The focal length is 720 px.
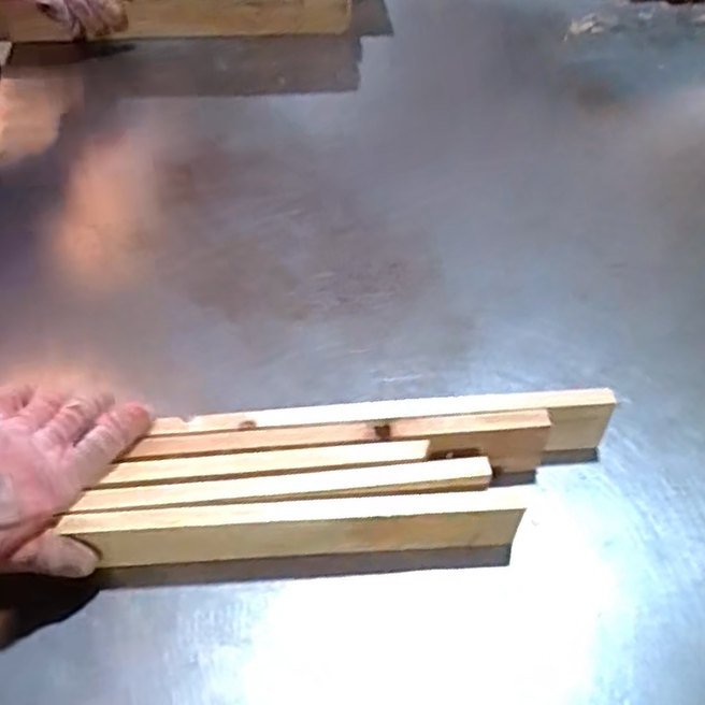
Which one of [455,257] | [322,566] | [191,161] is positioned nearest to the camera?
[322,566]

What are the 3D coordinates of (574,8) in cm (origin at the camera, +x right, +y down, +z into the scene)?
(28.7, -44.6, 93.3)

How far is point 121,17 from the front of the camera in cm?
88.8

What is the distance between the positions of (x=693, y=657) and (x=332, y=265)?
0.431 m

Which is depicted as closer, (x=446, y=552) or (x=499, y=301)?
(x=446, y=552)

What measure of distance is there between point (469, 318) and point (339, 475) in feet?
0.721

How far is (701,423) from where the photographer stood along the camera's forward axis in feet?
1.846

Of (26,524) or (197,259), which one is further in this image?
(197,259)

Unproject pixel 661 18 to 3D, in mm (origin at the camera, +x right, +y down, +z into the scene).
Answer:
(391, -423, 913)

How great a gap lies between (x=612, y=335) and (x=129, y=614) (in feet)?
1.440

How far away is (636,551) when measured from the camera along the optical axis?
0.511 m

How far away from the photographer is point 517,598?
19.63 inches

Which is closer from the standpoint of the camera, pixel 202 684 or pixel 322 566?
pixel 202 684

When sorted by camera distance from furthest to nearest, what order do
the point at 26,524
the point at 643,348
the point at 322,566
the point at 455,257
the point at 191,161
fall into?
the point at 191,161 > the point at 455,257 > the point at 643,348 > the point at 322,566 > the point at 26,524

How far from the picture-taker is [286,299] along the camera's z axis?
66.4 centimetres

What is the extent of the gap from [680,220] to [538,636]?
16.57 inches

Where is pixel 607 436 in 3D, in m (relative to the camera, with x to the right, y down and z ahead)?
(0.198, 0.066, 0.560)

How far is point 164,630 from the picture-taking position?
0.483 metres

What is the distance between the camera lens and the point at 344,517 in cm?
47.4

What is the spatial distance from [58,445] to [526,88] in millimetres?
671

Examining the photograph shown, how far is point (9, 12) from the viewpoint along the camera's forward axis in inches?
35.87

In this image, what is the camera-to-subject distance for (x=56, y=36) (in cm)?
93.0

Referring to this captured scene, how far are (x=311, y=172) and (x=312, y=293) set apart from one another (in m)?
0.187
